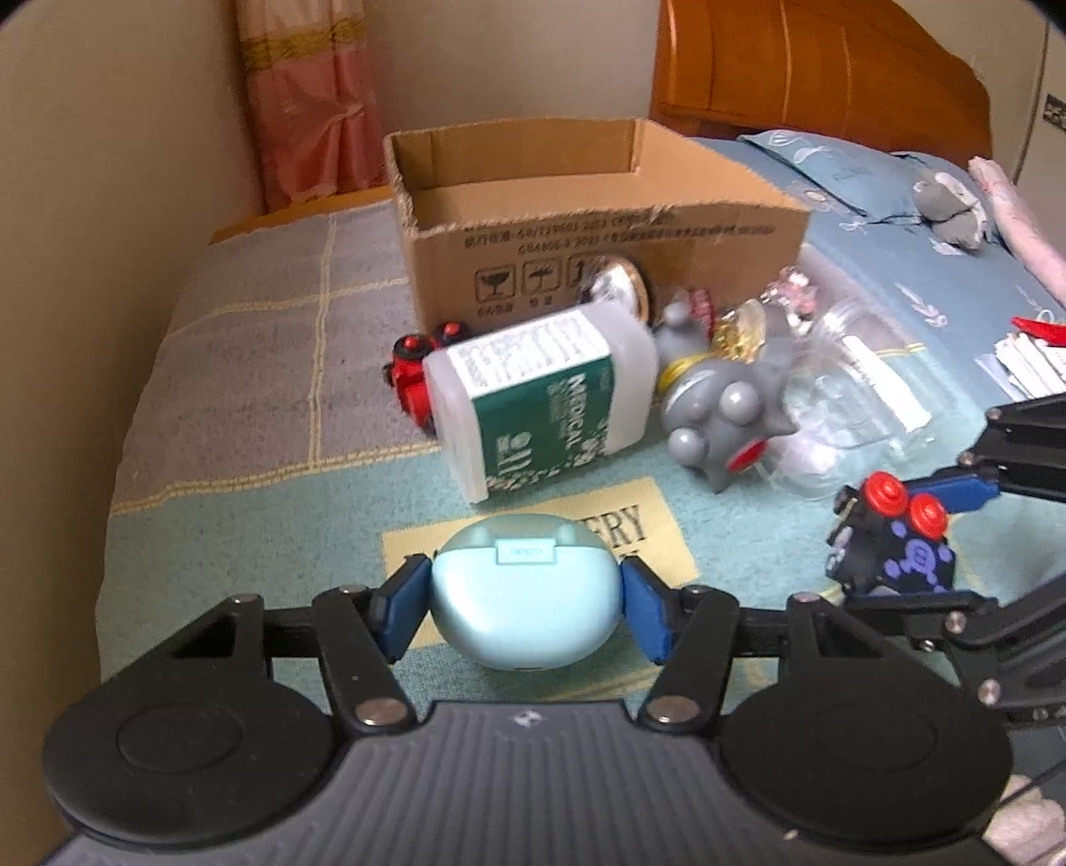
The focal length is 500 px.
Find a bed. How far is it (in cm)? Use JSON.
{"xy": [252, 374], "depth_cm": 25.5}
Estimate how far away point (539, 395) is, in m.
0.170
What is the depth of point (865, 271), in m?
0.606
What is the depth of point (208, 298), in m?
0.308
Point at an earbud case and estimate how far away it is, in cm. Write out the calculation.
Position in the image: (523, 593)
Endpoints: (431, 592), (621, 592)
Span in pixels = 621 - 431 = 190 px
Real span ≈ 5.3 cm
Depth = focal length × real span / span in pixels = 500 × 5.3 / 190 = 13.9 cm
